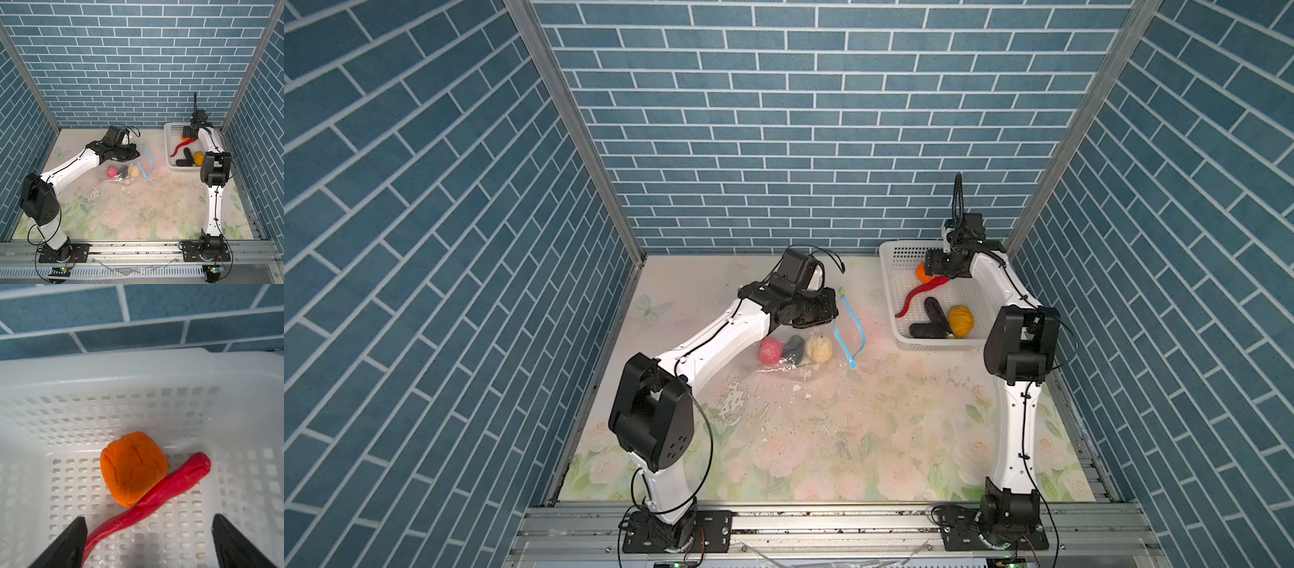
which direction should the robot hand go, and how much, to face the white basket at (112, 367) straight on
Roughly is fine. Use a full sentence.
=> In its own frame, the gripper should go toward the white basket at (112, 367) by 2 cm left and 8 cm up.
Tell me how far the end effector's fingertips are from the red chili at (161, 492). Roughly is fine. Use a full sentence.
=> The red chili at (161, 492) sits 6 cm from the gripper's fingertips.
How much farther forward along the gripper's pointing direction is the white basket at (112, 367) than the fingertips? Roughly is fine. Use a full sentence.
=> For the fingertips to be even with the white basket at (112, 367), the arm must advance 4 cm.
